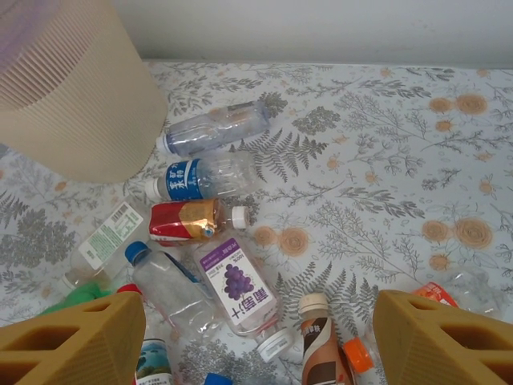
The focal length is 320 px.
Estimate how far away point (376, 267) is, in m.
0.383
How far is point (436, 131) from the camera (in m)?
0.448
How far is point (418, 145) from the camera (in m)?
0.444
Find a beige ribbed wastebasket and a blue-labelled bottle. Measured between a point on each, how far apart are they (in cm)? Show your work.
Beige ribbed wastebasket: at (84, 107), depth ~ 40.7 cm
Blue-labelled bottle: at (227, 174), depth ~ 43.7 cm
Offset across the image ~ 20.2 cm
Depth offset = 43.7 - 40.7 = 3.0 cm
Distance = sqrt(offset across the image**2 + depth offset**2) = sqrt(20.2**2 + 3.0**2) = 20.4 cm
